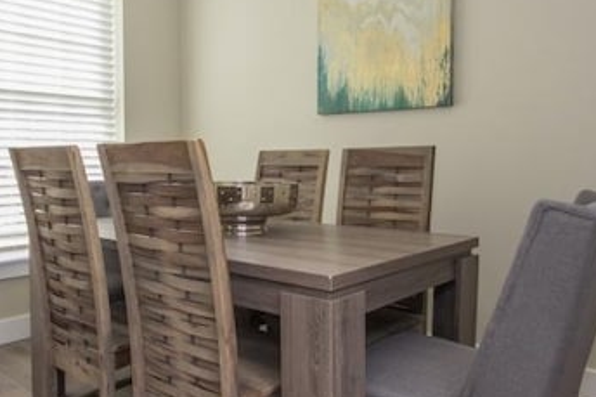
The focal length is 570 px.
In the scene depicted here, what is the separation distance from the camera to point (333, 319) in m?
1.36

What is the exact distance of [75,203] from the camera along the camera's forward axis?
5.71ft

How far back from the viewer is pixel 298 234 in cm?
210

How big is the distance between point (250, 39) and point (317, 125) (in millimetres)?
818

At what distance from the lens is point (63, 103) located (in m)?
3.47

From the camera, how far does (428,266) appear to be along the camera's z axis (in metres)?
1.83

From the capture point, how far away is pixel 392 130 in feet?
10.4

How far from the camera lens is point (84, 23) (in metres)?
3.56

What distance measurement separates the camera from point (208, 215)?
1312 mm

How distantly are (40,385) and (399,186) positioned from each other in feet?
5.58

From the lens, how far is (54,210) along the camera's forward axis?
72.8 inches

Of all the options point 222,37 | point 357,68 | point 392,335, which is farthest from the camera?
point 222,37

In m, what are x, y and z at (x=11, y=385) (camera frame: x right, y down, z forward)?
(-1.34, 0.88, 2.54)

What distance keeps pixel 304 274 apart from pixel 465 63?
1913 millimetres

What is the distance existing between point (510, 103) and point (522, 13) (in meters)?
0.41

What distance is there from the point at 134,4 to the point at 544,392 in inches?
138

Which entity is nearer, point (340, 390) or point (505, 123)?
point (340, 390)

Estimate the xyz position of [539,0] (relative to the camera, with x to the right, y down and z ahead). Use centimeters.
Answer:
(106, -88, 269)

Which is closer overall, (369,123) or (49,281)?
(49,281)

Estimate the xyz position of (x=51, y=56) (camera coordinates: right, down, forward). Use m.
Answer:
(-1.55, -0.89, 3.37)

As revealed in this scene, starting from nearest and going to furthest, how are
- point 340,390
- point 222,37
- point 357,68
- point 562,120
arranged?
point 340,390
point 562,120
point 357,68
point 222,37

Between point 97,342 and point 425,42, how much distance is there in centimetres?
214

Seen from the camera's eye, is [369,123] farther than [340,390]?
Yes
